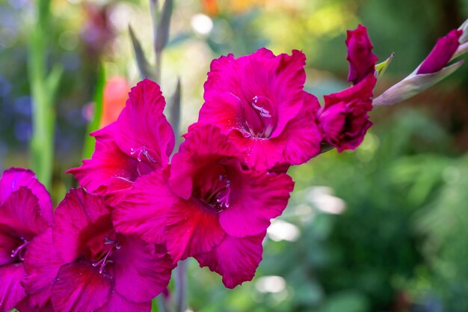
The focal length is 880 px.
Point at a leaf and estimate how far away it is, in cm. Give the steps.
Position in the image: (96, 113)
Opposite edges: (87, 158), (103, 66)
Apparent size = sqrt((103 - 87)^2 + (158 - 66)^2) = 93 px
Actual size ≈ 7.9 cm
Depth = focal length * actual size / apparent size = 880 * 7.9 / 93 = 74.8 cm
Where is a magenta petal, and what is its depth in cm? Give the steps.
Position in the image: (260, 81)
Opposite edges: (208, 78), (303, 84)
Apparent size = sqrt((303 - 208)^2 + (84 - 78)^2) = 95 px
Actual size ≈ 5.6 cm
Depth = focal length * actual size / apparent size = 880 * 5.6 / 95 = 51.9 cm
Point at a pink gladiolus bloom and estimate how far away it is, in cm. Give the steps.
Position in the image: (207, 206)
Opposite edges: (126, 197), (280, 213)
Apparent size = sqrt((280 - 126)^2 + (213 - 197)^2) = 155 px
Actual size ≈ 8.6 cm
Depth = focal length * actual size / apparent size = 880 * 8.6 / 155 = 48.8 cm
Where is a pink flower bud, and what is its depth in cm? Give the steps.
Position in the image: (359, 54)
Opposite edges: (359, 25), (359, 81)
Apparent size = 81 - 25 = 56 px
Actual size ≈ 3.2 cm
Depth = focal length * actual size / apparent size = 880 * 3.2 / 56 = 50.3 cm
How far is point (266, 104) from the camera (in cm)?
52.6
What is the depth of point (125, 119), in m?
0.538
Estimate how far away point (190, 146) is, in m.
0.477
